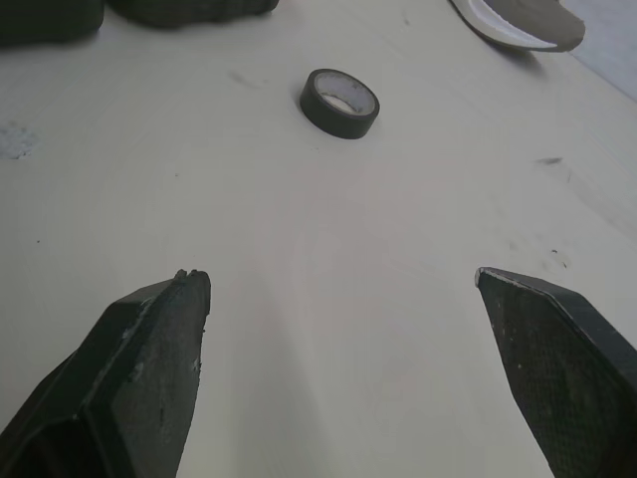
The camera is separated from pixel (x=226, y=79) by 232 mm.
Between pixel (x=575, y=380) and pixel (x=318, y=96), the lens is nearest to pixel (x=575, y=380).
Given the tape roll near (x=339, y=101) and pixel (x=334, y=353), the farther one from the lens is the tape roll near (x=339, y=101).
